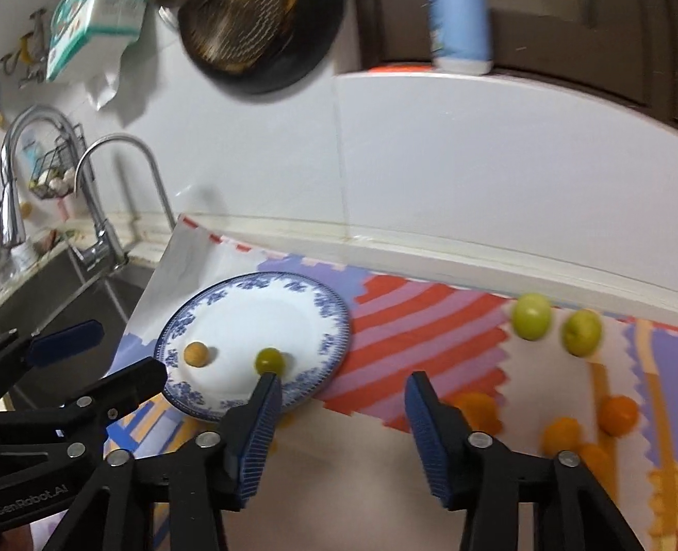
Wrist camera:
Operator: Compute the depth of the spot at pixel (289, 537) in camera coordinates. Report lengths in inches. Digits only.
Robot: 6.5
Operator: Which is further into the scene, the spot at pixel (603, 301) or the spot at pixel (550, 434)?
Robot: spot at pixel (603, 301)
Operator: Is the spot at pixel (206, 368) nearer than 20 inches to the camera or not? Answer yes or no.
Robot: Yes.
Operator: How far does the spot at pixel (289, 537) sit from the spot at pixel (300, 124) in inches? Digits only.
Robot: 15.7
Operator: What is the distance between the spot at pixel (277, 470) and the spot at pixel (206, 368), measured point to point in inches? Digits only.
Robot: 5.4
